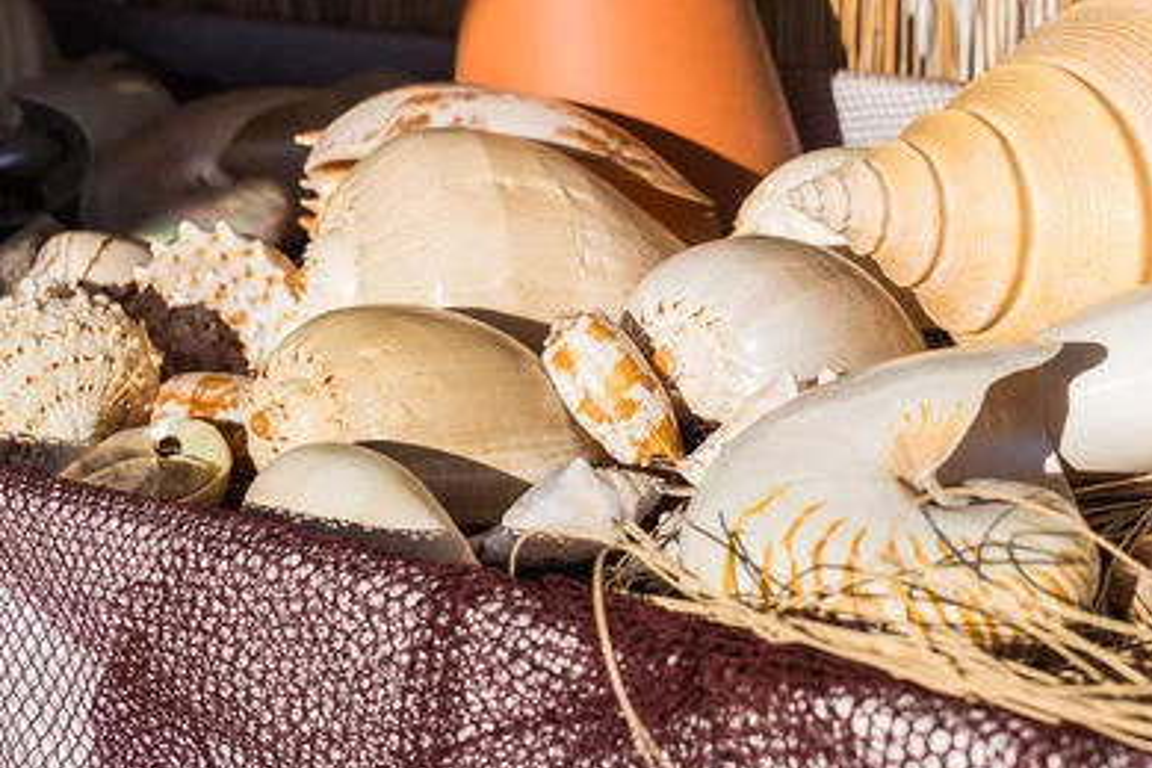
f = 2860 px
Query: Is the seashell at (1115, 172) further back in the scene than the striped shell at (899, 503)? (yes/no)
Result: Yes.
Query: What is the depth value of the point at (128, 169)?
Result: 150.3 cm.
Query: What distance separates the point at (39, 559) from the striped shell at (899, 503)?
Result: 32.5 cm.
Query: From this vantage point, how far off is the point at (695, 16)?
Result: 138.2 cm.
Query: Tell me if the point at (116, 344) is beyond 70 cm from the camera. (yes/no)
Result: Yes.
